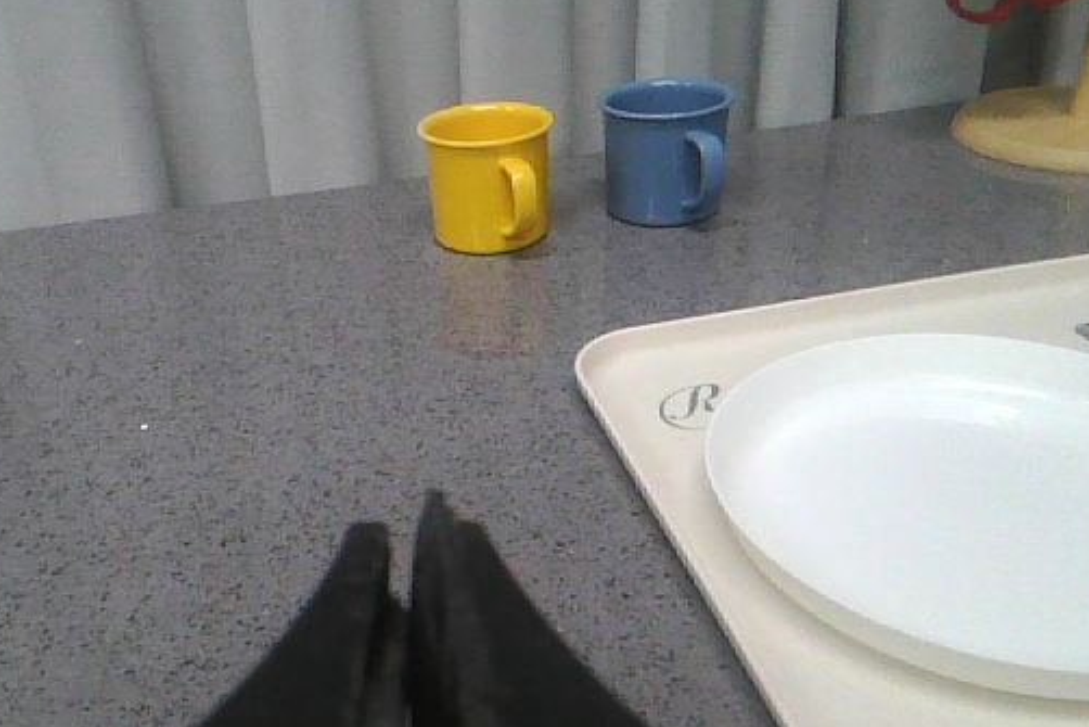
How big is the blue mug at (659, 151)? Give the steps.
Actual span ≈ 7.0 cm
Edge pixels: (606, 151), (723, 151)
Span in the image = 723 - 606 = 117 px
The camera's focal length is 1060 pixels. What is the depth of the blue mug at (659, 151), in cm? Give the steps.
Distance = focal length * actual span / span in the image = 1060 * 7.0 / 117 = 63.4 cm
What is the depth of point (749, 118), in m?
0.767
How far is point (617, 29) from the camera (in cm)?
72.5
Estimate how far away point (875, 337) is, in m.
0.442
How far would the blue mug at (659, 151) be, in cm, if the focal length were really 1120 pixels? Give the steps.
Distance = focal length * actual span / span in the image = 1120 * 7.0 / 117 = 67.0 cm
